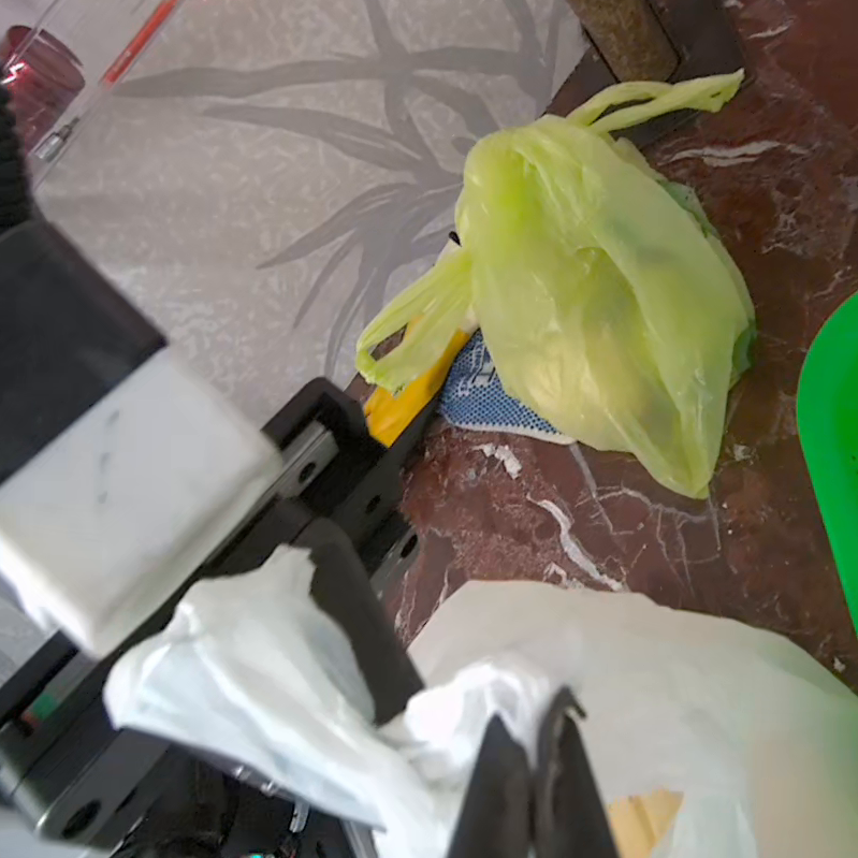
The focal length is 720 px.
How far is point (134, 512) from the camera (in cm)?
9.0
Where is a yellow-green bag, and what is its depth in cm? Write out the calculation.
Position in the image: (595, 276)
Edge pixels: (461, 194), (747, 296)
Apparent span = √((747 - 461)² + (296 - 194)²) = 304 px
Real span ≈ 17.4 cm
Distance = focal length · real span / apparent span = 720 · 17.4 / 304 = 41.2 cm
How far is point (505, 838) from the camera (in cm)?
7.1
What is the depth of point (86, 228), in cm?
60.4
